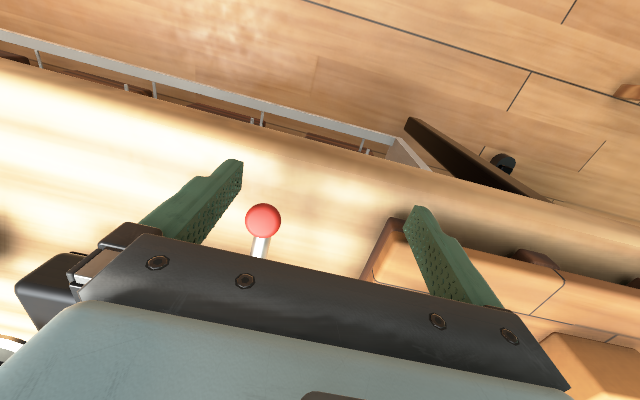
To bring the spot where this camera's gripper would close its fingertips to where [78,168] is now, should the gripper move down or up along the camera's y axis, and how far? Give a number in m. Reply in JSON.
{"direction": "up", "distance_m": 0.023}

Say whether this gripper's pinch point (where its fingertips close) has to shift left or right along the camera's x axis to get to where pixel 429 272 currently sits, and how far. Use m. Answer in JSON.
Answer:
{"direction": "right", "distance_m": 0.050}

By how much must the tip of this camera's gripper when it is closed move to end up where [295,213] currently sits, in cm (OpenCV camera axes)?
(-2.6, 1.4, 4.7)

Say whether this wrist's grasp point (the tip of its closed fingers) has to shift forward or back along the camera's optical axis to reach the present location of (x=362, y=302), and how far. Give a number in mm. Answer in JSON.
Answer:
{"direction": "back", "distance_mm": 92}

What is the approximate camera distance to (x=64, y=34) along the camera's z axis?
0.79 metres

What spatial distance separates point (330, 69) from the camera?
0.80 meters

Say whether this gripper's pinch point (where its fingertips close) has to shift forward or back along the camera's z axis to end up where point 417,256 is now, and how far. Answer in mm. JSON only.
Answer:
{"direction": "back", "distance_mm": 19}

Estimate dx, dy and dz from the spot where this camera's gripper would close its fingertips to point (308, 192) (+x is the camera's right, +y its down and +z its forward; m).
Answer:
(-0.014, -0.004, 0.036)

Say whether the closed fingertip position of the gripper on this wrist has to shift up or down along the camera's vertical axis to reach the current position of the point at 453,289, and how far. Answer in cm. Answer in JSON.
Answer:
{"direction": "down", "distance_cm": 4.0}

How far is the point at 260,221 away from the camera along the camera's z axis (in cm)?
14.2

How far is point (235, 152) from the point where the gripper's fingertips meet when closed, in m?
0.08

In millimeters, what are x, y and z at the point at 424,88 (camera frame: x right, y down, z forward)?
(362, -386, 816)

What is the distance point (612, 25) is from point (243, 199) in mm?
1193

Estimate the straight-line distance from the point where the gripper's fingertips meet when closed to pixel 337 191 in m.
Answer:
0.04

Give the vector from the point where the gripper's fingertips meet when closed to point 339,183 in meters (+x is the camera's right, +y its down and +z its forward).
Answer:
(0.010, -0.011, 0.031)

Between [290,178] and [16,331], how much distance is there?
0.45 meters

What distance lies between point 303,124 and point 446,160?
21.47 inches

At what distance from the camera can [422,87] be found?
815 millimetres

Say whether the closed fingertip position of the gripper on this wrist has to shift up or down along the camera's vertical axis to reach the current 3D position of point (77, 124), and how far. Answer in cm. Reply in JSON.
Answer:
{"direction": "up", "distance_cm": 5.2}

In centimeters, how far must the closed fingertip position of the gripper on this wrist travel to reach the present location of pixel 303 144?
5.8
